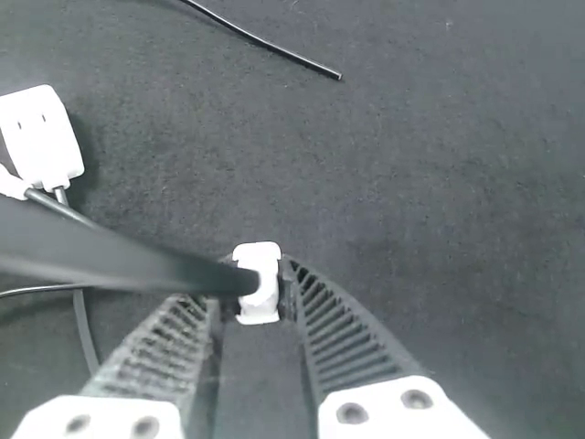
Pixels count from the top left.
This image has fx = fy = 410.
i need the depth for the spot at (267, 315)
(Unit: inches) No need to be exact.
5 inches
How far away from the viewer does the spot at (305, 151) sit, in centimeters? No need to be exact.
24 centimeters
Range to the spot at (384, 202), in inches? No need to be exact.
9 inches
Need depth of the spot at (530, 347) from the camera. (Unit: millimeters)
207 millimeters
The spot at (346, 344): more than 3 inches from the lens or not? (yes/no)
Yes
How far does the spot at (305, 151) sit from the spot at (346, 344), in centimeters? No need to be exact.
16 centimeters
